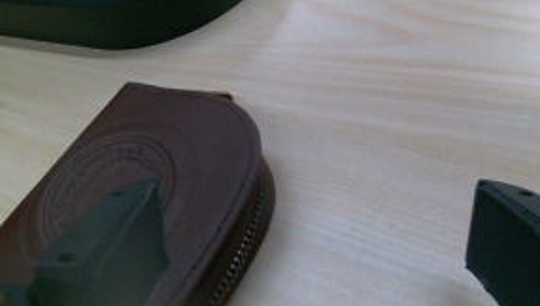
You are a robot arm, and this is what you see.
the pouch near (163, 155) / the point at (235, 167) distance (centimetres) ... 2.8
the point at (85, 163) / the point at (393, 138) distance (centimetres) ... 11.7
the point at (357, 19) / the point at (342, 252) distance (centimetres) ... 11.6
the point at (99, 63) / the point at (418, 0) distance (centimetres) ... 17.0
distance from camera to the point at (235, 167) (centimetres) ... 13.5
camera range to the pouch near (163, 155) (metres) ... 0.146
